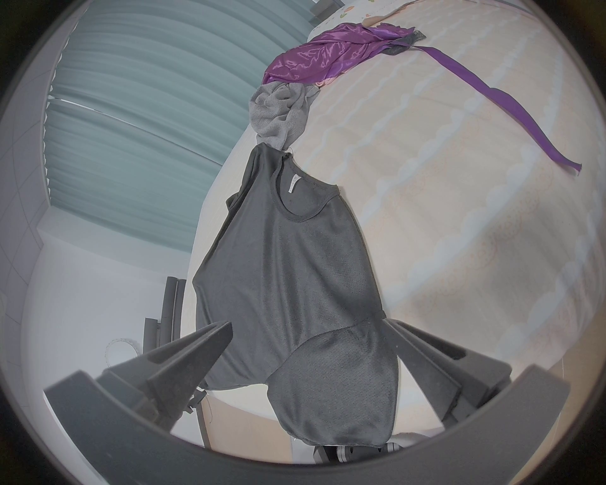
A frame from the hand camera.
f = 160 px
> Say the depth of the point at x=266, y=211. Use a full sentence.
The point at x=266, y=211 sits 29.4 centimeters from the camera.
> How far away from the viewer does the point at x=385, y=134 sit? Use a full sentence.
Along the camera's viewing axis, the point at x=385, y=134 is 15.7 centimeters out.
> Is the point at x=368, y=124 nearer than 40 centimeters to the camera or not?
Yes.
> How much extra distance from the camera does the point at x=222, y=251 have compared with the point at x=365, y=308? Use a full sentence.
The point at x=222, y=251 sits deeper in the scene than the point at x=365, y=308, by 31.1 centimeters.
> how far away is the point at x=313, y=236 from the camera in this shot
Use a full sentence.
The estimated depth of the point at x=313, y=236 from the camera is 19.3 centimeters.
